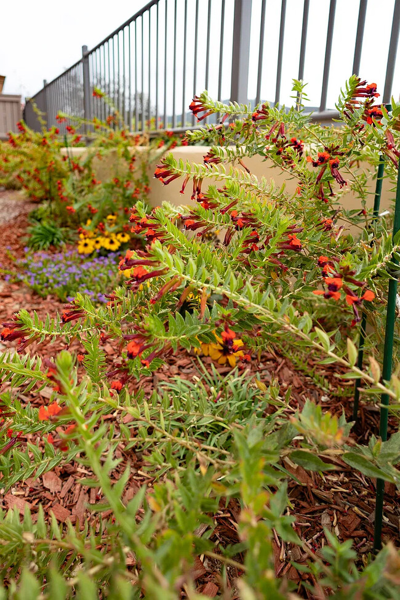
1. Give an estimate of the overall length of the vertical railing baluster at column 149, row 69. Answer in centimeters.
88.2 cm.
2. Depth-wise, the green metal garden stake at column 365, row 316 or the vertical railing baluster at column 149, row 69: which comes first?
The green metal garden stake.
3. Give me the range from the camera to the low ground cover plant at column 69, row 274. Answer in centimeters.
266.0 cm.
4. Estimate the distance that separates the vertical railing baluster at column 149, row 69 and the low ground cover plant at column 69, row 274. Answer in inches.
72.6 in.
